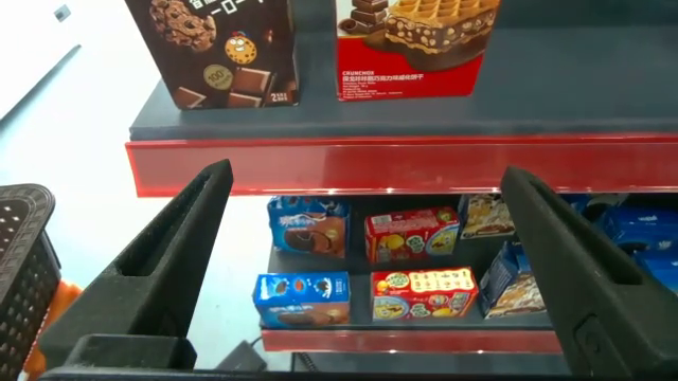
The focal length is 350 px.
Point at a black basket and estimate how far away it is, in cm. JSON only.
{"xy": [25, 264], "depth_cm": 24.5}
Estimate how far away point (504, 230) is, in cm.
60.5
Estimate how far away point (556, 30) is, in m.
0.303
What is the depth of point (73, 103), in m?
1.961
